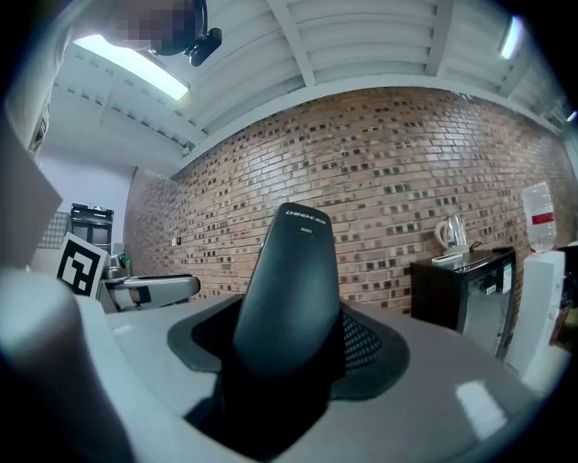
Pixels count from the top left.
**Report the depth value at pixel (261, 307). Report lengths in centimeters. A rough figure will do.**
The camera is 7 centimeters from pixel (261, 307).

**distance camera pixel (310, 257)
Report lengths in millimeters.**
It's 94 millimeters away.

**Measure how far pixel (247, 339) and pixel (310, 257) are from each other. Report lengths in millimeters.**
Estimated: 65 millimeters.

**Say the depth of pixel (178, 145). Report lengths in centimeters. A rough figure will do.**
Roughly 191 centimeters.

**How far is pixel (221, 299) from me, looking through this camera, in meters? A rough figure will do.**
Somewhere near 0.08 meters.

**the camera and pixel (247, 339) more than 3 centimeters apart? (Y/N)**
Y

